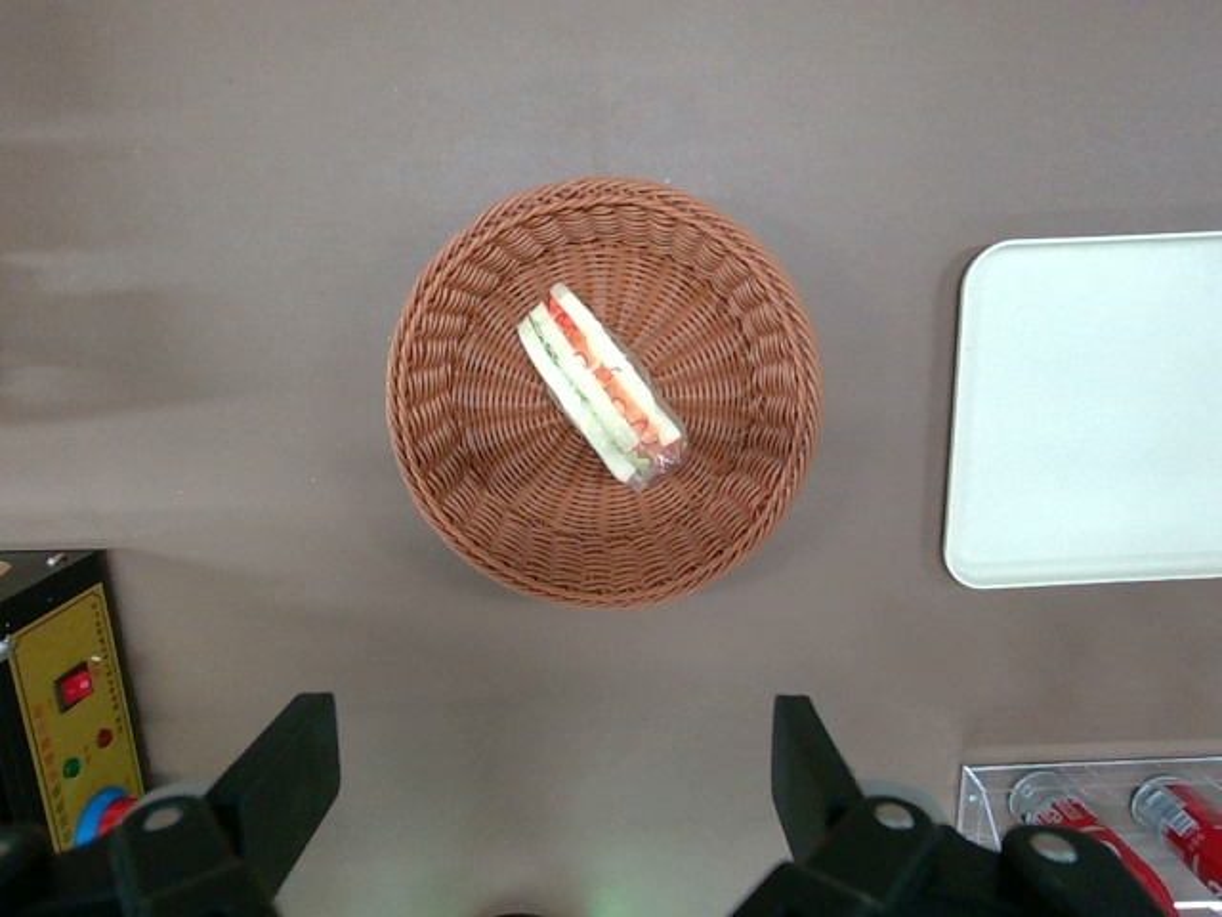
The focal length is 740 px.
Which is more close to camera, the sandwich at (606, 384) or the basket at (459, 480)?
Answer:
the sandwich
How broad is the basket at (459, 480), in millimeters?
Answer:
289 millimeters
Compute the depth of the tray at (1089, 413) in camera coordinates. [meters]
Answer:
0.558 meters
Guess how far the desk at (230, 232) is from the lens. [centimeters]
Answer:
52.1 centimeters
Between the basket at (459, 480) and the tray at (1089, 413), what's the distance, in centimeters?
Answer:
47.6 centimeters
